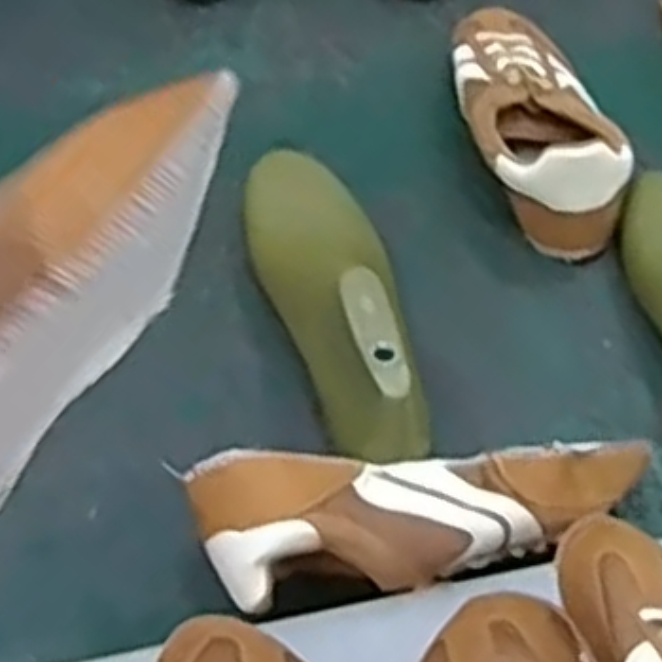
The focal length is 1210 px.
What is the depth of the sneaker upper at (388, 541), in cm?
64.2
